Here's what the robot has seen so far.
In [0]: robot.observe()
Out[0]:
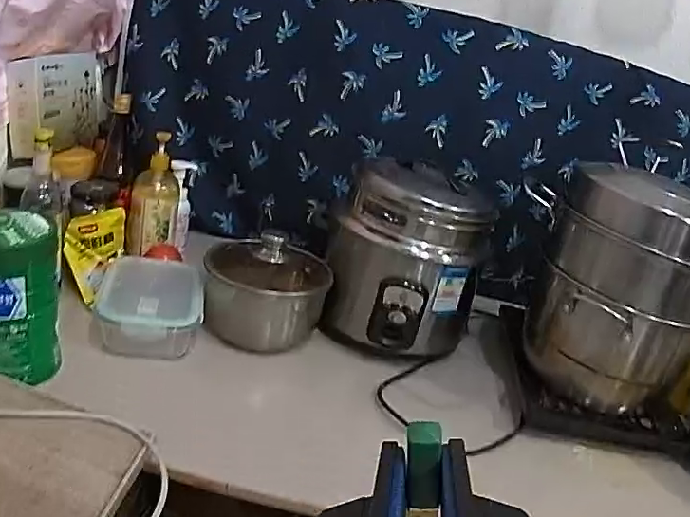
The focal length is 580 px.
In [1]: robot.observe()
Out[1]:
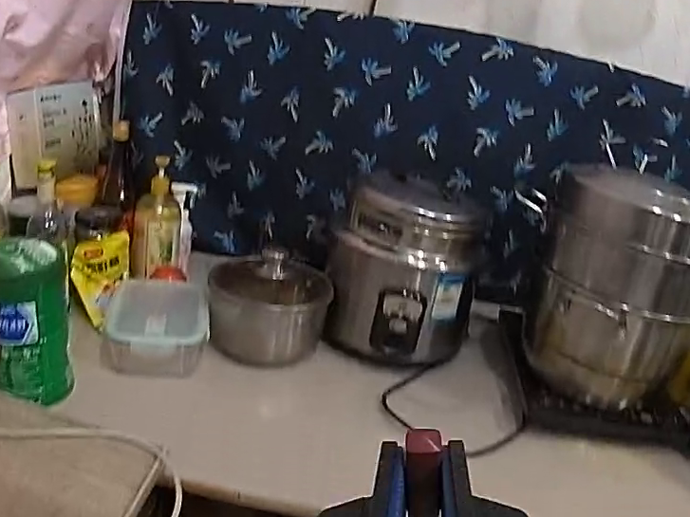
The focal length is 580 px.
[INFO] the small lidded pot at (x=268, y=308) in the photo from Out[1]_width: 17 centimeters
